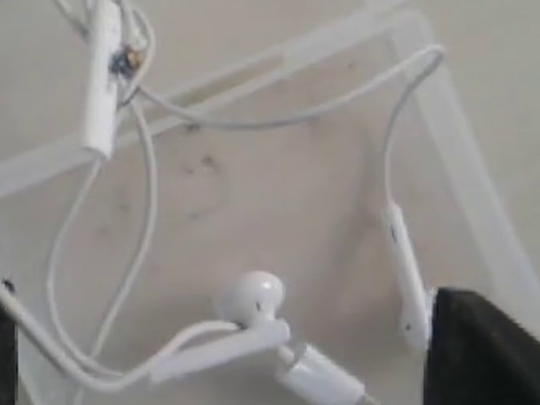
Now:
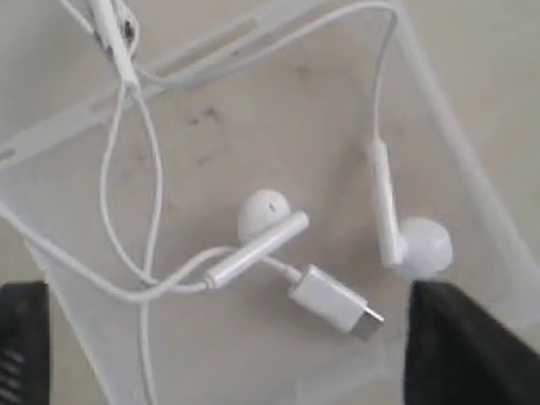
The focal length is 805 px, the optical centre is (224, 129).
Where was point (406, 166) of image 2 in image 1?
[418, 235]
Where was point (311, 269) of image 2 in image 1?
[306, 349]
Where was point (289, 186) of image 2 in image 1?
[292, 251]
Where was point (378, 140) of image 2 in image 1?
[393, 204]
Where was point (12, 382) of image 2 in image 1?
on the gripper
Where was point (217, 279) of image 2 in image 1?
[213, 357]
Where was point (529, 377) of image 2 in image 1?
on the gripper
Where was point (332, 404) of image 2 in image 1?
out of view
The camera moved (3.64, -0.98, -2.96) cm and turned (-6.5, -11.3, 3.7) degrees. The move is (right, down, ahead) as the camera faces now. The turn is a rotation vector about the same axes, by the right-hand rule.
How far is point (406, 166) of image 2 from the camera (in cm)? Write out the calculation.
Match in image 1: (418, 235)
Lens distortion: small
Without the rotation = (418, 235) rotated by (6.5, 11.3, -3.7) degrees = (599, 128)
Parallax in x = 599 − 406 = 193 px
Pixels from centre = 599 − 224 = 375 px
Depth = (focal length × move right − pixels from centre × move ahead) / parallax = (805 × 3.64 − 375 × (-2.96)) / 193 = (2930.2 − (-1110)) / 193 = 4040.2 / 193 = 20.9 cm
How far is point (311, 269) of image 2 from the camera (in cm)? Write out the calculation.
Match in image 1: (306, 349)
Lens distortion: small
Without the rotation = (306, 349) rotated by (6.5, 11.3, -3.7) degrees = (479, 249)
Parallax in x = 479 − 311 = 168 px
Pixels from centre = 479 − 224 = 255 px
Depth = (focal length × move right − pixels from centre × move ahead) / parallax = (805 × 3.64 − 255 × (-2.96)) / 168 = (2930.2 − (-754.8)) / 168 = 3685 / 168 = 21.9 cm
